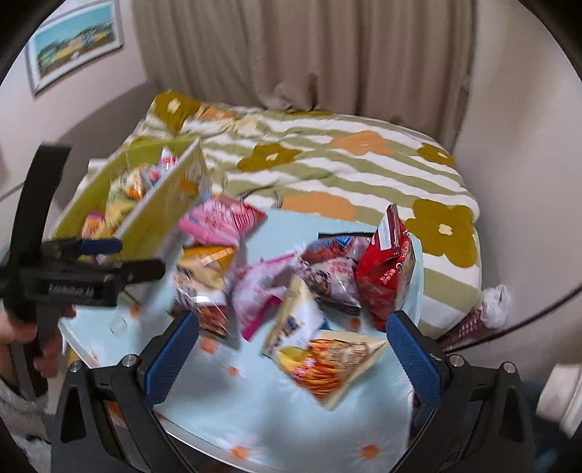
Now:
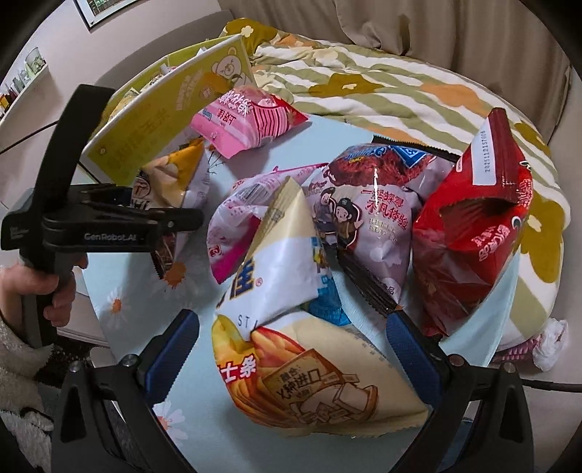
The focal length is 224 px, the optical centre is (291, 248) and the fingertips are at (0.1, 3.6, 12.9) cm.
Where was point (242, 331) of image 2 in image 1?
[302, 346]
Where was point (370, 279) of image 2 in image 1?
[342, 303]
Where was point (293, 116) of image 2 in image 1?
[256, 216]
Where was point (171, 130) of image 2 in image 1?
[163, 229]
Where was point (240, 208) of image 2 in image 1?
[264, 292]
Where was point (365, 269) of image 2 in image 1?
[338, 300]
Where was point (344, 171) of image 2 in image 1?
[313, 257]
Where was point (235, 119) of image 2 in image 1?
[223, 226]
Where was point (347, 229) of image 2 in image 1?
[324, 285]
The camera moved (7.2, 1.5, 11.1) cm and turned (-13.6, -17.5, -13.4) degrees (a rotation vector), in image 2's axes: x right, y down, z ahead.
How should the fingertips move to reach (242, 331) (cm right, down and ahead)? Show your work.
Same point in image 1: (302, 346)
Lens distortion: small
With the camera's turn undone = (302, 346) rotated by (13.6, 17.5, 13.4) degrees = (353, 299)
Disparity in x = 353 − 242 = 111 px
Pixels from centre = 353 − 291 = 62 px
Depth = (focal length × move right − pixels from centre × move ahead) ÷ disparity = (224 × 7.2 − 62 × 11.1) ÷ 111 = (1612.8 − 688.2) ÷ 111 = 924.6 ÷ 111 = 8.3 cm
Right of the camera ≈ -2.0 cm
Down from the camera ≈ 3.3 cm
From the fingertips = (right, down, depth) − fingertips = (-2.0, 3.3, 8.3) − (0.1, 3.6, 12.9) = (-2.1, -0.3, -4.6) cm
Between the fingers? maybe
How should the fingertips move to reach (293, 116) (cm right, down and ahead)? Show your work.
Same point in image 1: (256, 216)
Lens distortion: significant, but it mostly cancels in the depth
With the camera's turn undone = (256, 216) rotated by (13.6, 17.5, 13.4) degrees = (340, 159)
Disparity in x = 340 − 293 = 47 px
Pixels from centre = 340 − 291 = 49 px
Depth = (focal length × move right − pixels from centre × move ahead) ÷ disparity = (224 × 7.2 − 49 × 11.1) ÷ 47 = (1612.8 − 543.9) ÷ 47 = 1068.9 ÷ 47 = 22.7 cm
Right of the camera ≈ 0.2 cm
Down from the camera ≈ -15.3 cm
From the fingertips = (right, down, depth) − fingertips = (0.2, -15.3, 22.7) − (0.1, 3.6, 12.9) = (0.1, -18.9, 9.8) cm
Between the fingers? no
